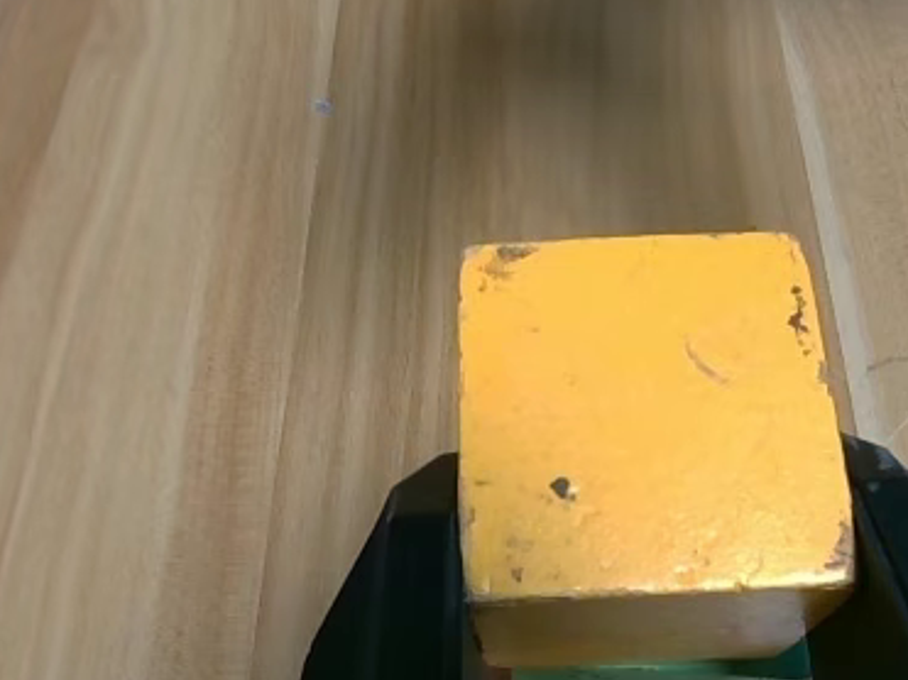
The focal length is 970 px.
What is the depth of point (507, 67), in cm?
28.5
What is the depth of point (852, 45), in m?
0.296
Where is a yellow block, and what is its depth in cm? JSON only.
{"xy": [657, 492], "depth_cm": 10.3}
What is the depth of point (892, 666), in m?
0.092
